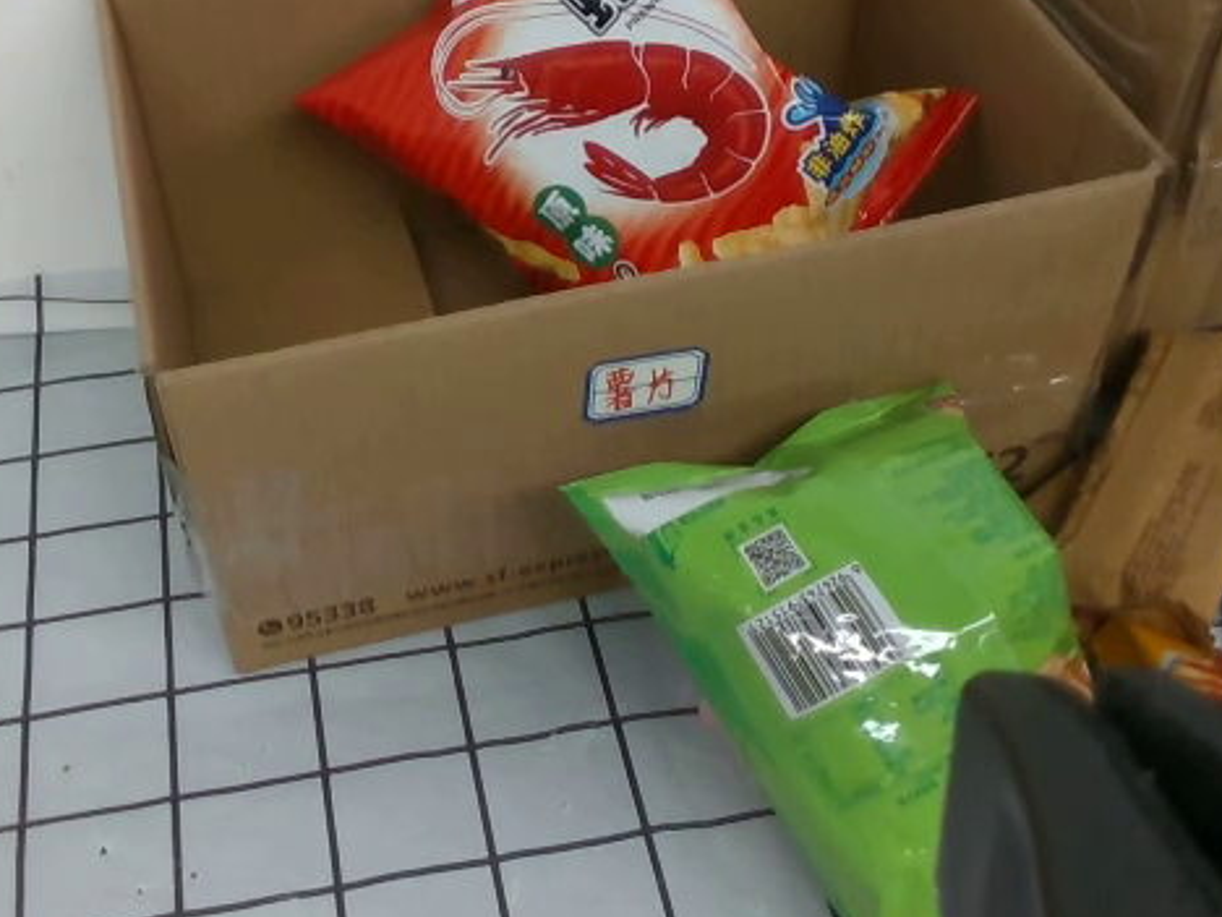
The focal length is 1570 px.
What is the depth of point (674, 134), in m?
0.54
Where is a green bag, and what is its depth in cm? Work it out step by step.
Location: (829, 630)
Opposite edges: (743, 748), (1057, 546)
Size in pixels = √((1057 − 743)² + (748 − 546)²) = 373 px
Actual size ≈ 10.2 cm
Distance = focal length × actual size ÷ size in pixels = 1570 × 10.2 ÷ 373 = 42.9 cm
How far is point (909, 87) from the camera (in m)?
0.63
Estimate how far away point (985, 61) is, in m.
0.56
